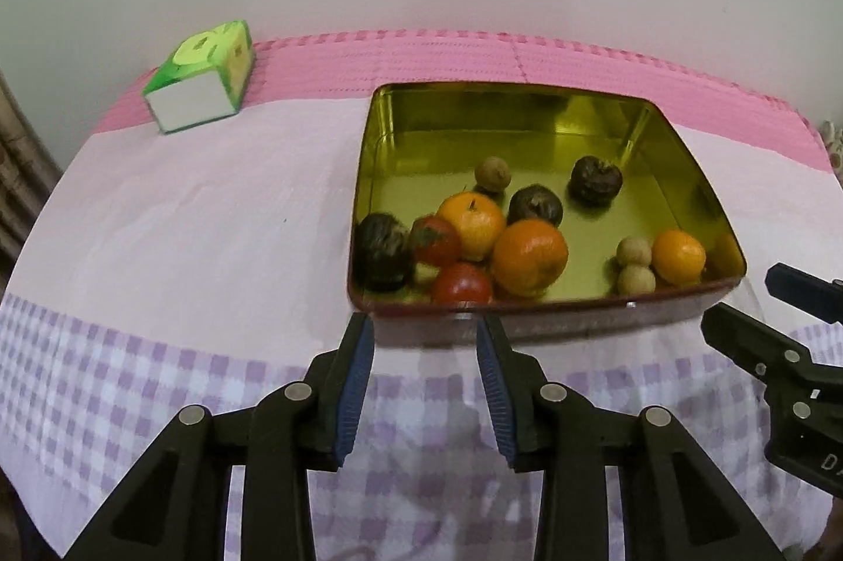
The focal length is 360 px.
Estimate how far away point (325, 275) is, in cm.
21.4
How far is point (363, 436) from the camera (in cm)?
15.8
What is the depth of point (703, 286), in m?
0.150
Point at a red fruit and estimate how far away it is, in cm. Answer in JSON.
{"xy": [436, 238], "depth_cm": 17.5}
